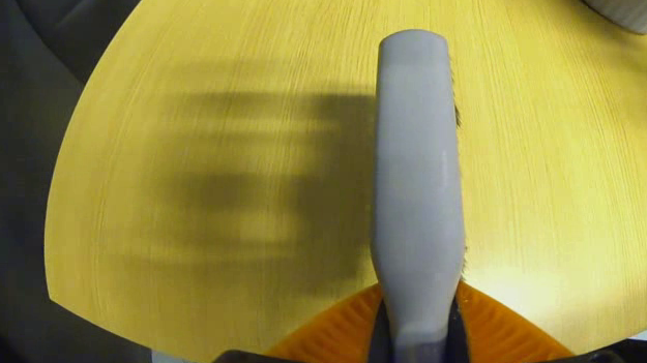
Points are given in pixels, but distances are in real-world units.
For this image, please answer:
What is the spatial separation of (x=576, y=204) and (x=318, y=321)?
21.2 cm

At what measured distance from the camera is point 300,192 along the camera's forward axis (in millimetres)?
227

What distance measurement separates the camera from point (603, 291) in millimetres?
174

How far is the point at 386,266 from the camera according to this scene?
11.2 centimetres

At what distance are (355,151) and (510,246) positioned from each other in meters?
0.13

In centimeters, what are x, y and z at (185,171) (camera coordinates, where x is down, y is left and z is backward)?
(-0.5, 10.8, -24.2)

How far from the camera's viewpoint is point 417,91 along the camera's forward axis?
0.405ft

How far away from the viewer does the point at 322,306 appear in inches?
7.98

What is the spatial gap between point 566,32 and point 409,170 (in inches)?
12.25

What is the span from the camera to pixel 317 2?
282 millimetres

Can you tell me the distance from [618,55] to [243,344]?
1.567ft

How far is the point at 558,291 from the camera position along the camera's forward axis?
18.2 cm

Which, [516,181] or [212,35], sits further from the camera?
[212,35]

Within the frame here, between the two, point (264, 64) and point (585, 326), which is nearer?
point (585, 326)

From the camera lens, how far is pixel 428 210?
4.33 inches

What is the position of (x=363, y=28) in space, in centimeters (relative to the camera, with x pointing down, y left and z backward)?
(-15.5, -3.0, -26.7)

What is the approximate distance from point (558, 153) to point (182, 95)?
320mm

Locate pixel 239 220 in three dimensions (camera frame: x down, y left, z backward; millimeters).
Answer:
(32, 59, -226)

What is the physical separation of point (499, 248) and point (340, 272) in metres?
0.11

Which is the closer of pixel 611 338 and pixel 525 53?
pixel 611 338

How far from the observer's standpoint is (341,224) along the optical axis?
0.713 feet
